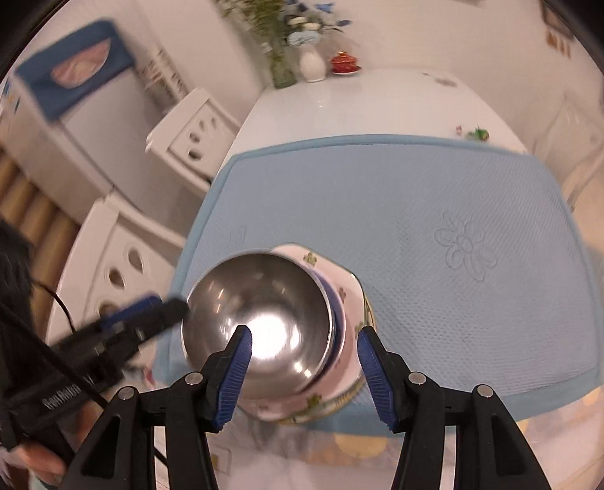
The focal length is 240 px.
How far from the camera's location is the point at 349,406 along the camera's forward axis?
20.7cm

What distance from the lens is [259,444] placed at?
20.3 cm

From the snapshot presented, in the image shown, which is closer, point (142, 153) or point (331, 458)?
point (331, 458)

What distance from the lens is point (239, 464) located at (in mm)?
194

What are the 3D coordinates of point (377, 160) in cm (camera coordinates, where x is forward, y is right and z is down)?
(39.3, 13.2, -15.2)

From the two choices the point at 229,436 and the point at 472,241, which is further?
the point at 472,241

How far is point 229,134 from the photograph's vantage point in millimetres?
700

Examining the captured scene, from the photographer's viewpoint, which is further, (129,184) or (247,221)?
(129,184)

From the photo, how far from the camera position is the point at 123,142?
731mm

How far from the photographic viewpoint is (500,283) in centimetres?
22.9

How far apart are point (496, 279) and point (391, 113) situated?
0.451 metres

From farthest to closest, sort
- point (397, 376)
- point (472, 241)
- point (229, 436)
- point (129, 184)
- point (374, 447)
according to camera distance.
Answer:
point (129, 184) > point (472, 241) > point (229, 436) > point (374, 447) > point (397, 376)

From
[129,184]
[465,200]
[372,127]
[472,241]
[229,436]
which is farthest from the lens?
[129,184]

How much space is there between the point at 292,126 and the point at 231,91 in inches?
14.72

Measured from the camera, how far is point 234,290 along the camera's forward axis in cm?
20.6

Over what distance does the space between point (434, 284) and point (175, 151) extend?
1.964 feet

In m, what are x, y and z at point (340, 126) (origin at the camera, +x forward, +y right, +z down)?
(0.499, 0.088, -0.273)

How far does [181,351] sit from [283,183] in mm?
322

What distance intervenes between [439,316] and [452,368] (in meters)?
0.063

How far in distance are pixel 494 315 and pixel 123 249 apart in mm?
609

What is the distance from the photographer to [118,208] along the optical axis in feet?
1.224

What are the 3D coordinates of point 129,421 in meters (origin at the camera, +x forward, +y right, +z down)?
(0.043, -0.053, 0.052)

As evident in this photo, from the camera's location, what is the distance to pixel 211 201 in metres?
0.448
